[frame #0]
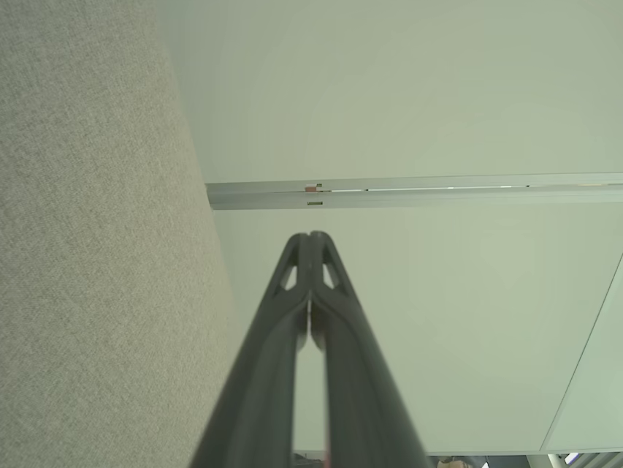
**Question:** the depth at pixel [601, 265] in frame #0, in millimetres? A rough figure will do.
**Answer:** About 837 mm

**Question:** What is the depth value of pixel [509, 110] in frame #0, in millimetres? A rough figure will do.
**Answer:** About 648 mm

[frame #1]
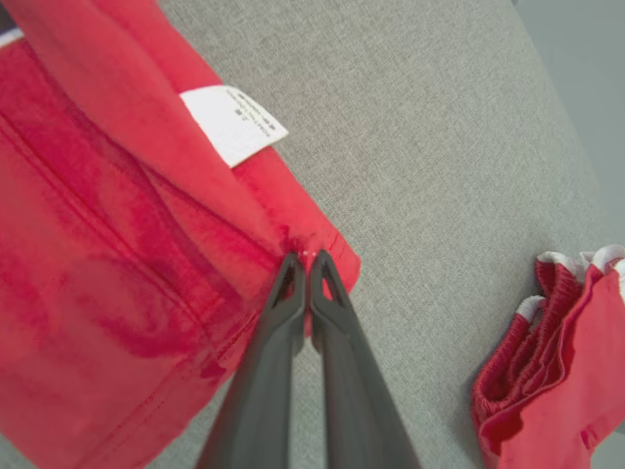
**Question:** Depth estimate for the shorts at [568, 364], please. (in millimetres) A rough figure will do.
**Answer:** About 175 mm

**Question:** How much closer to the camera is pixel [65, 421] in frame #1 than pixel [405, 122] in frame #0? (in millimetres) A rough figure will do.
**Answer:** 568 mm

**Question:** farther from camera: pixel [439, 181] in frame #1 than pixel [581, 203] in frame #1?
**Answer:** No

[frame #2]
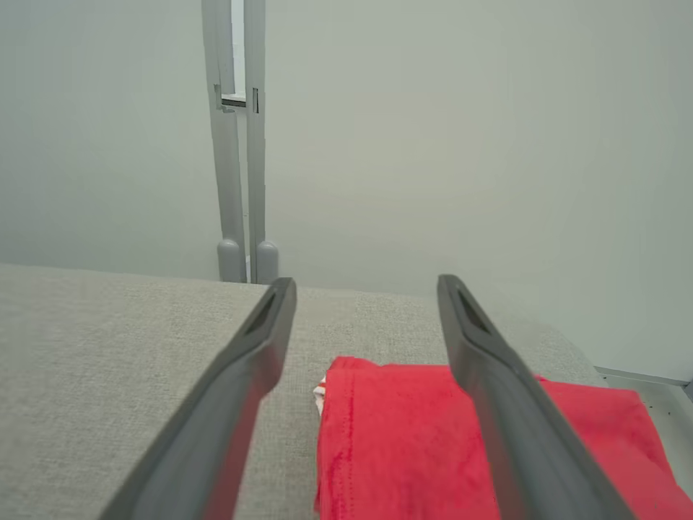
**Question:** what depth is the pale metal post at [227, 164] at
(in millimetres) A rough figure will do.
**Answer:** About 588 mm

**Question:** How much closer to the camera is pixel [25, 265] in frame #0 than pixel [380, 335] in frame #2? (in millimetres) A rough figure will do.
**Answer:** 163 mm

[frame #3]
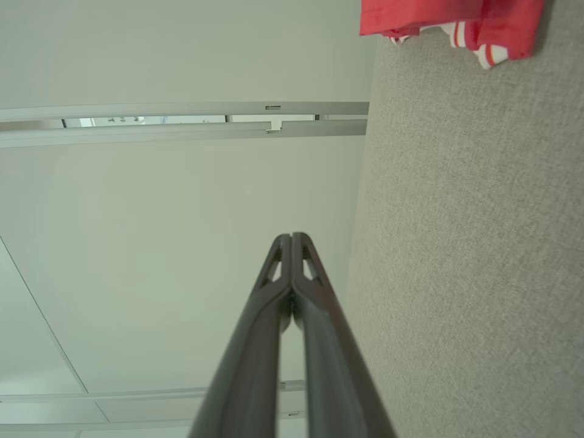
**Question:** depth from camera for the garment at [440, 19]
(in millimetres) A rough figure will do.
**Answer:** About 140 mm

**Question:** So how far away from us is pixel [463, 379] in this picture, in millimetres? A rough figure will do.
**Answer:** About 204 mm

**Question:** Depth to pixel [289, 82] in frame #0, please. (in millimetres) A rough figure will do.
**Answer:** About 646 mm

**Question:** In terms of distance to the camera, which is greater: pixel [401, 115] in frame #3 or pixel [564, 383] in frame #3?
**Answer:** Pixel [401, 115] in frame #3

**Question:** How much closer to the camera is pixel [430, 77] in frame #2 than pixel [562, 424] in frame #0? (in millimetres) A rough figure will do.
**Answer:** 651 mm

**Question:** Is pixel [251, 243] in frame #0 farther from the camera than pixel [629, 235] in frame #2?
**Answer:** Yes

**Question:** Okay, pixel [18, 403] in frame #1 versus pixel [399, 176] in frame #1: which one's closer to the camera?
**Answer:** Pixel [18, 403] in frame #1

